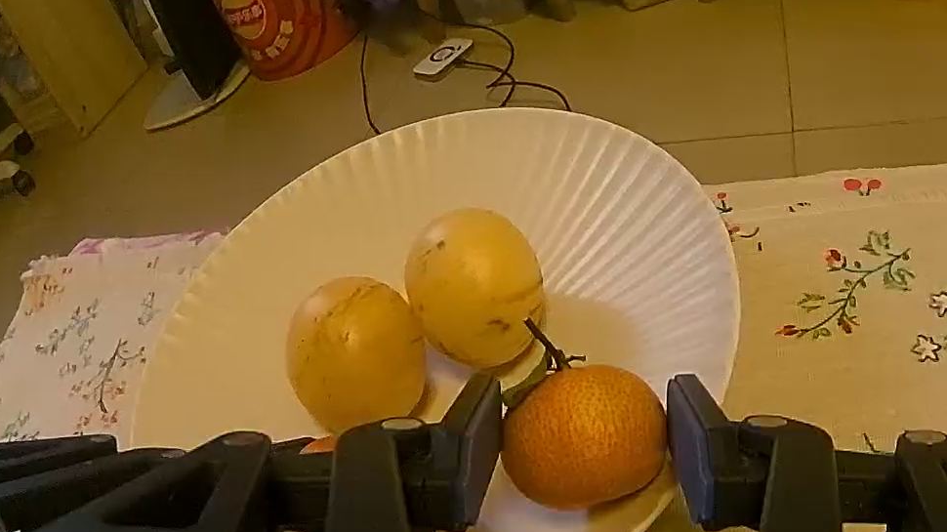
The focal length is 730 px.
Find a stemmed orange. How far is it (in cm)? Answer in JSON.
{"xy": [584, 433], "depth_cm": 13.5}
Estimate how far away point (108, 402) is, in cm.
27.8
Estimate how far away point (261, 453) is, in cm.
8.7
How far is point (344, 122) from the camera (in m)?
1.057
